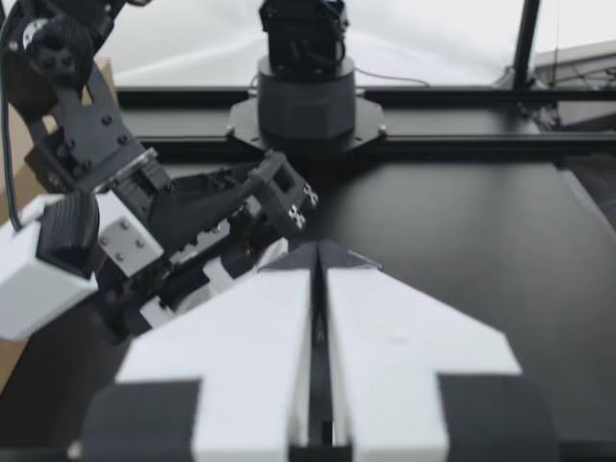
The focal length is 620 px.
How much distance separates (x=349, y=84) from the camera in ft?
2.404

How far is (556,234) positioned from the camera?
617 millimetres

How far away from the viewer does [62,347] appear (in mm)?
480

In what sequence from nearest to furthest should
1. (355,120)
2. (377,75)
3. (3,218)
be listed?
(3,218) < (355,120) < (377,75)

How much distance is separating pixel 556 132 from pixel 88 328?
0.596m

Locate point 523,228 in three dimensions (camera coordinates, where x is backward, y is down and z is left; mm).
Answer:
(-626, 1, -199)

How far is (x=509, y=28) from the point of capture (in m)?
0.898

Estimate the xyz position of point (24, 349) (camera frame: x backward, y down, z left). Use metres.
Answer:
(-0.479, 0.096, 0.236)

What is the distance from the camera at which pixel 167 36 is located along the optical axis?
0.983 metres

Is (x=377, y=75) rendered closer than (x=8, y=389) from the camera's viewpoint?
No

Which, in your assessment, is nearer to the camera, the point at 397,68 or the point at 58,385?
the point at 58,385

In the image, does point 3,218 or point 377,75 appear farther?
point 377,75

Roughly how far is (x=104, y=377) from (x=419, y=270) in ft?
0.928

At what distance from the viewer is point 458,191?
688 millimetres

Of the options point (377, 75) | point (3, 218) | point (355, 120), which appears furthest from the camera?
point (377, 75)

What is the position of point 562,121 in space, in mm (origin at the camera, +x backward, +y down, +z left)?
(-847, -147, -325)

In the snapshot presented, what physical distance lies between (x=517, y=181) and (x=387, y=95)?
10.47 inches

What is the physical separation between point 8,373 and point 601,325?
1.524 feet

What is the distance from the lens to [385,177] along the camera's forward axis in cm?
71.2

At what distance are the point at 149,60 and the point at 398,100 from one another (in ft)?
1.341

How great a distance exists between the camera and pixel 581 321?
508 mm

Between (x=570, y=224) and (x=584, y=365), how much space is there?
0.204 m

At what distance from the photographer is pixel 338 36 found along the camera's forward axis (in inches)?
26.11
